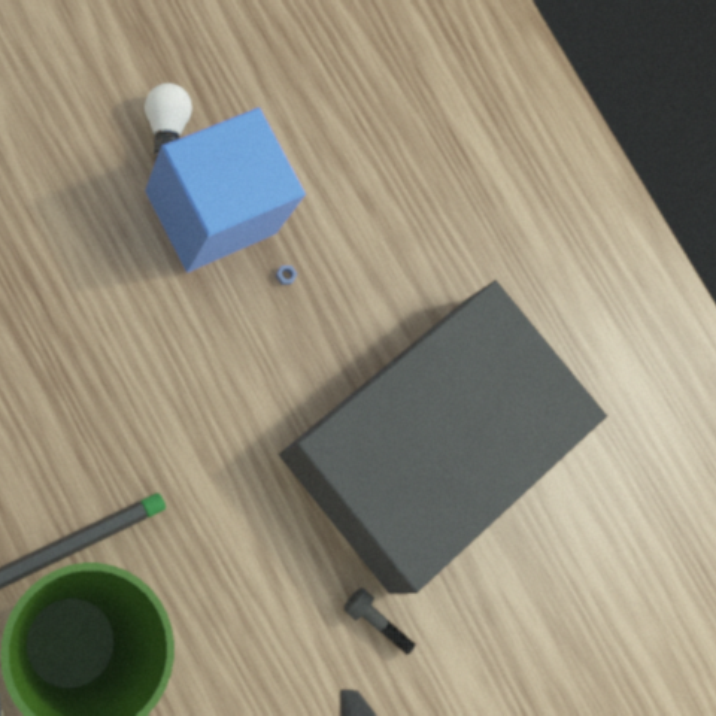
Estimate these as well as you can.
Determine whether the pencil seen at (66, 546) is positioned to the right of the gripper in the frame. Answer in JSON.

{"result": false}

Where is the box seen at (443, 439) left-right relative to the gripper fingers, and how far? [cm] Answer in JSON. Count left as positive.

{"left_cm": -11.7}

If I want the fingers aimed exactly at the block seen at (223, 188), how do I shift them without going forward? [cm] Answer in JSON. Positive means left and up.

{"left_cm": -0.6, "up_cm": 0.1}

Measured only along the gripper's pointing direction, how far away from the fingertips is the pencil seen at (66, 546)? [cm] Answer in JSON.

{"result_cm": 33.8}

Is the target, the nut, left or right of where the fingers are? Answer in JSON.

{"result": "right"}

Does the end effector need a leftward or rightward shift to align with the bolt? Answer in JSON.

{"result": "right"}

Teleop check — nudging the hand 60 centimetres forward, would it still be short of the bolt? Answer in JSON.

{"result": false}

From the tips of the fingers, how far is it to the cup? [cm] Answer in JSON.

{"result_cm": 38.5}

